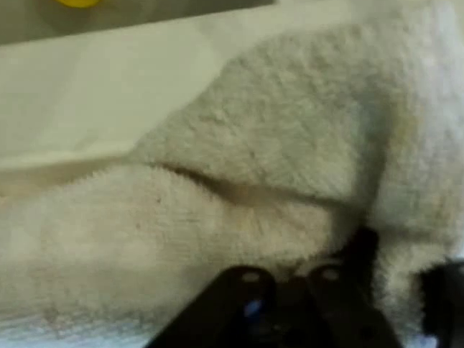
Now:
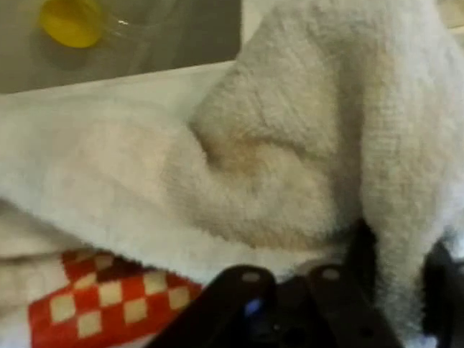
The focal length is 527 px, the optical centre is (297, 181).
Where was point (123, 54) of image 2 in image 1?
[130, 14]
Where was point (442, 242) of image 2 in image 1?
moved
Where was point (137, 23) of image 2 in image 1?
out of view
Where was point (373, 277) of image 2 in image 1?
on the gripper
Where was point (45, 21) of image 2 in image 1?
out of view
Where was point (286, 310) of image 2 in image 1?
on the gripper
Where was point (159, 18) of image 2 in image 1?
out of view
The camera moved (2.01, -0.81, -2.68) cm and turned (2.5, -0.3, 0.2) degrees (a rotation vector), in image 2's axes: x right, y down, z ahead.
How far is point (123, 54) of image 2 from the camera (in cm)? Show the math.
In image 1: (130, 14)
Lens distortion: small
Without the rotation = (130, 14) rotated by (-2.5, 0.3, -0.2) degrees = (135, 40)
Shift in y = 40 - 54 = -14 px
Pixels from centre = 40 - 181 = -141 px
Depth = (focal length * move down - pixels from centre * move ahead) / shift = (527 * (-0.81) - (-141) * (-2.68)) / (-14) = (-426.87 - 377.88) / (-14) = -804.75 / (-14) = 57.5 cm
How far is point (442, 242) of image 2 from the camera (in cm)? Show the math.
In image 1: it moved, so can't triangulate
Estimated depth: about 14.8 cm
